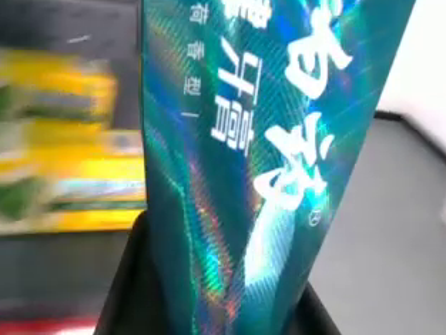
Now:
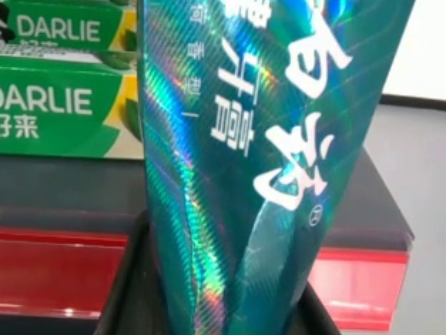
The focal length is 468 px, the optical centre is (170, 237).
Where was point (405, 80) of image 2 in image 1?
hidden
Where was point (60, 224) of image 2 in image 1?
out of view
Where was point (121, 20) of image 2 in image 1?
out of view
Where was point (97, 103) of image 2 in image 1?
out of view
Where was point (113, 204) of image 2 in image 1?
out of view
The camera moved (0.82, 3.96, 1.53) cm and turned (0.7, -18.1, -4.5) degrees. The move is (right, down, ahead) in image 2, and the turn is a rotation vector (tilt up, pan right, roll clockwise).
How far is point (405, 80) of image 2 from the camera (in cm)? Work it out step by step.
Same point in image 1: hidden, so can't triangulate
Depth by eye ≈ 225.5 cm
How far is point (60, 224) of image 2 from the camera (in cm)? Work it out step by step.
Same point in image 1: out of view, so can't triangulate
Depth by eye ≈ 21.9 cm
